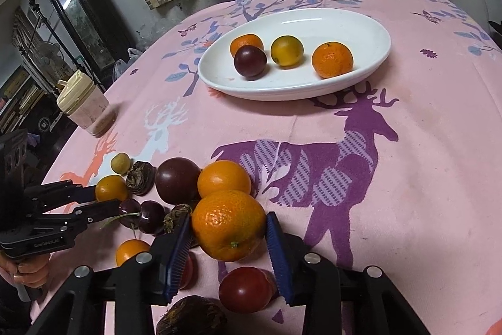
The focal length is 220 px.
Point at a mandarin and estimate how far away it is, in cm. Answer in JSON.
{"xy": [228, 221], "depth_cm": 10.3}
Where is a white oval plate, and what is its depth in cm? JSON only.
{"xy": [315, 27], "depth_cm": 26.5}
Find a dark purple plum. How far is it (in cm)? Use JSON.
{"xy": [249, 60], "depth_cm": 22.0}
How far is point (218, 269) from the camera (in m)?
0.138
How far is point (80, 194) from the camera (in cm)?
20.7
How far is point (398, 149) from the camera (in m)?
0.127
